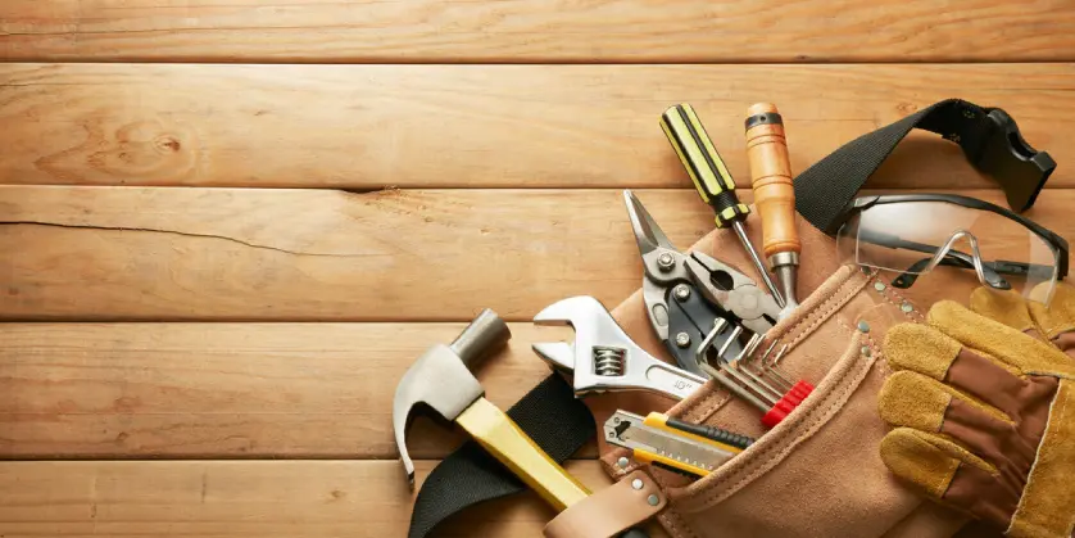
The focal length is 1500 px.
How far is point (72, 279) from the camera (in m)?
1.05
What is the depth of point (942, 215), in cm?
99.0
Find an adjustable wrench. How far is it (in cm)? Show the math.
Location: (607, 353)
Edge pixels: (535, 317), (689, 394)
Size in pixels = sqrt((689 - 535)**2 + (394 - 317)**2) = 172 px
Real size ~ 11.3 cm
Depth = focal length * real size / size in pixels = 1500 * 11.3 / 172 = 98.5 cm
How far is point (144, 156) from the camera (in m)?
1.08
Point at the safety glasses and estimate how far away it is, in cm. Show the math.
Location: (952, 240)
Edge pixels: (844, 222), (1065, 261)
Size in pixels = sqrt((1065 - 844)**2 + (261 - 222)**2) = 224 px
Real size ~ 14.9 cm
Depth = focal length * real size / size in pixels = 1500 * 14.9 / 224 = 99.8 cm
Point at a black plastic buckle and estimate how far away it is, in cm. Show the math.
Location: (1010, 159)
Edge pixels: (984, 122), (1035, 198)
Size in pixels = sqrt((1035 - 984)**2 + (198 - 122)**2) = 92 px
Real size ~ 6.3 cm
Depth = focal length * real size / size in pixels = 1500 * 6.3 / 92 = 102.7 cm
